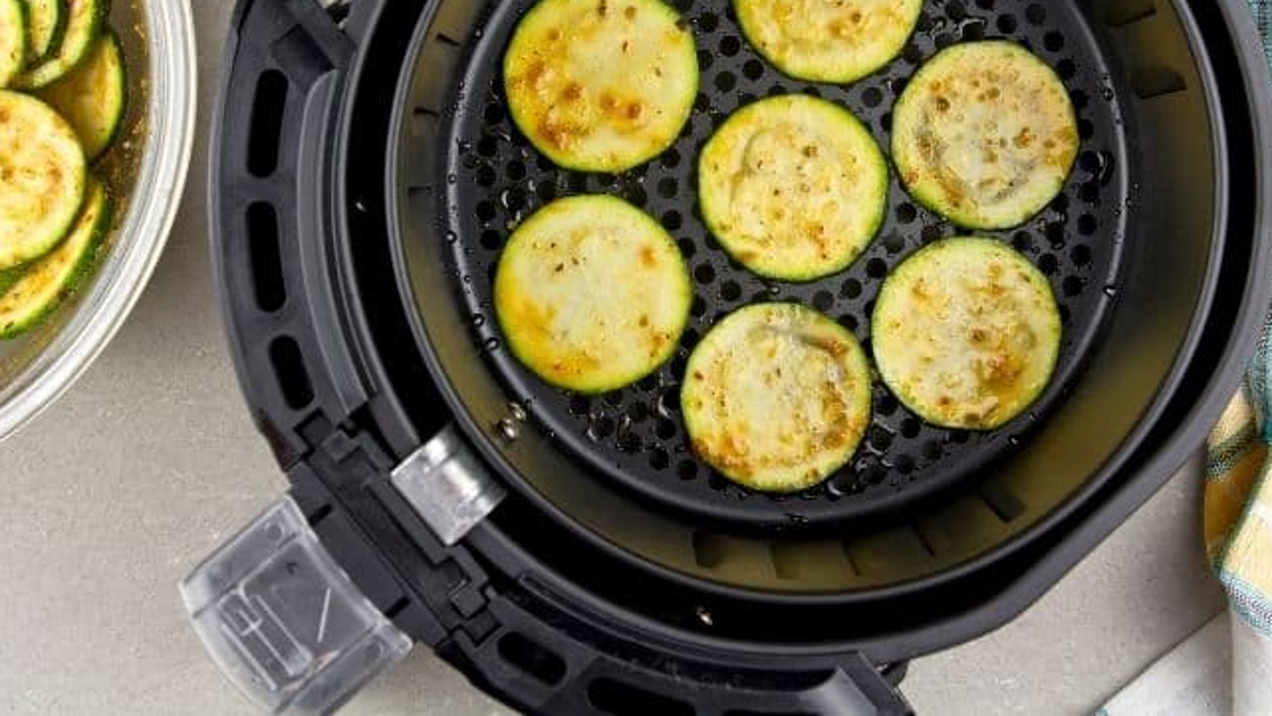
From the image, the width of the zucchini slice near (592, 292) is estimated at 0.051 metres.
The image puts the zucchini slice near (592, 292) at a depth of 0.476 metres.
